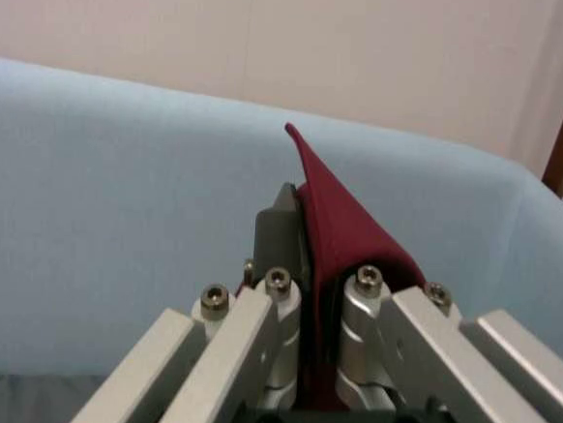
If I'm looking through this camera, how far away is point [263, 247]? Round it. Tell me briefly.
Roughly 10 centimeters.

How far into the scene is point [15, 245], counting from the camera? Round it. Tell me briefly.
Around 45 centimeters.

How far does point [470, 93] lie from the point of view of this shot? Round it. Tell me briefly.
Depth: 75 centimeters.

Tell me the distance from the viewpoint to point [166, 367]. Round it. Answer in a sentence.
It's roughly 6 centimeters from the lens.

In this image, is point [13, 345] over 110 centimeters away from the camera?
No.

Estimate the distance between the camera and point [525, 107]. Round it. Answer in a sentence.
Point [525, 107] sits about 80 centimeters away.

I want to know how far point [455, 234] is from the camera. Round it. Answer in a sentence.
That's 67 centimeters.

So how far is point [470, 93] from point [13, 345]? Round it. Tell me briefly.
About 99 centimeters apart.

